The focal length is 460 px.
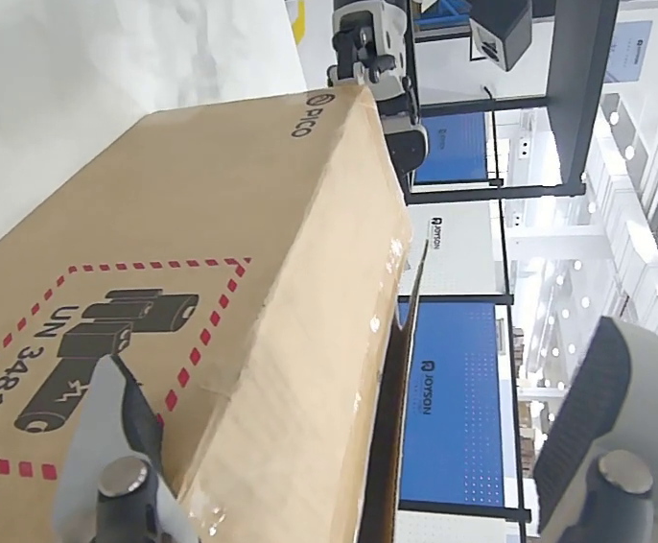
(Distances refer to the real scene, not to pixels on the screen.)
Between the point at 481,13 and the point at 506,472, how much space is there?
8.173 feet

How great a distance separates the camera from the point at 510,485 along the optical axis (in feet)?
7.373

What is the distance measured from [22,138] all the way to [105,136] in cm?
5.8

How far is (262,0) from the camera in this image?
0.534 metres

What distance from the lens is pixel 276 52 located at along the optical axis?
56.8cm

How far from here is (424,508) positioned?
229.7 centimetres

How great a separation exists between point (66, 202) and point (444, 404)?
2655mm

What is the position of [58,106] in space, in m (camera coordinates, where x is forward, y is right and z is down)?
(0.279, -0.156, -0.091)

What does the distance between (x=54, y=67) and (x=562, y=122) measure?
3.357ft

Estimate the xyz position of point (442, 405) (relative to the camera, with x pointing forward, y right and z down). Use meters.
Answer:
(2.642, 0.632, 0.834)

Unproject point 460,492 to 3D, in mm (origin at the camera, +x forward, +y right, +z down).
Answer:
(2290, 660, 1191)

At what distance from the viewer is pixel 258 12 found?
0.524 metres

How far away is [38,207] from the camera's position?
264mm

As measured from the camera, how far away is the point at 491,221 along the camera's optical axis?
344.6 centimetres

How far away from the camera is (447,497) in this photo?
7.509 feet

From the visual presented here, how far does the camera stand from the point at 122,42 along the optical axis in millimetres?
329

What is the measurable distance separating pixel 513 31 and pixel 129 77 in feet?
0.864
